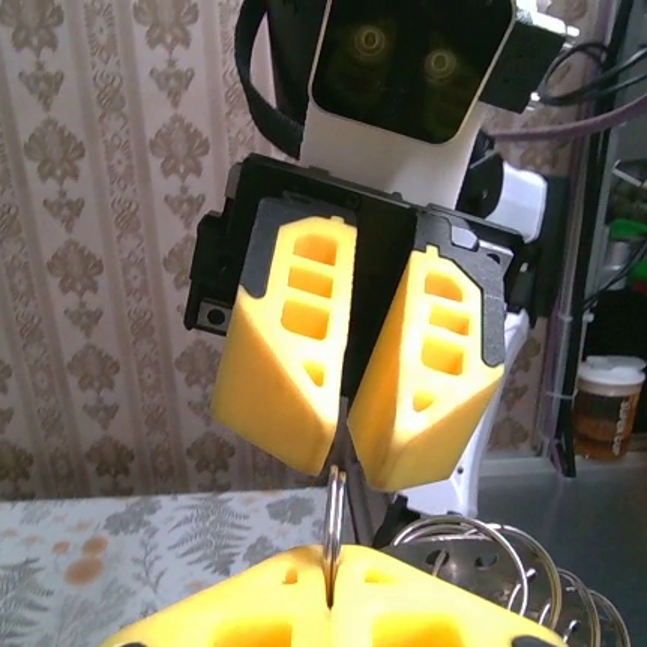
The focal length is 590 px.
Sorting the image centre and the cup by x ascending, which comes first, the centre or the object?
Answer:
The centre
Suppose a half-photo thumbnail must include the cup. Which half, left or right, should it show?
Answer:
Right
